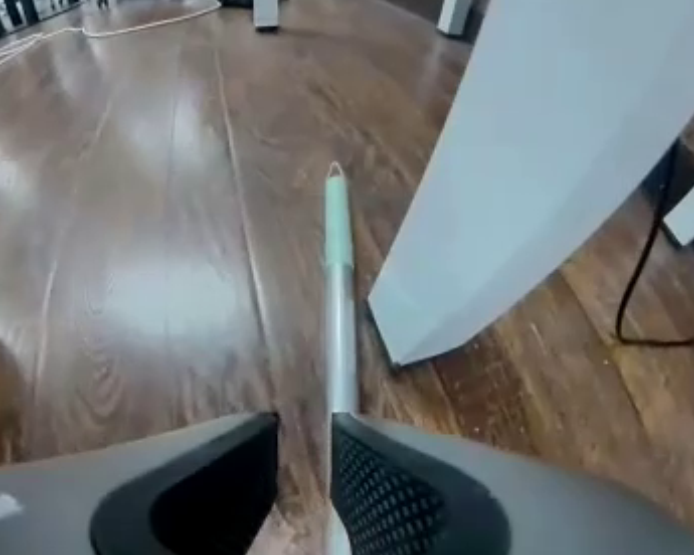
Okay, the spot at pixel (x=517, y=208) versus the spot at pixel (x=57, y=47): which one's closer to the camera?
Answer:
The spot at pixel (x=517, y=208)
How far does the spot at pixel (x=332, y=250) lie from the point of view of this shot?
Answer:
226 millimeters
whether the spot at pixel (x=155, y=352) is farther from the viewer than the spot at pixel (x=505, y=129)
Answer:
Yes
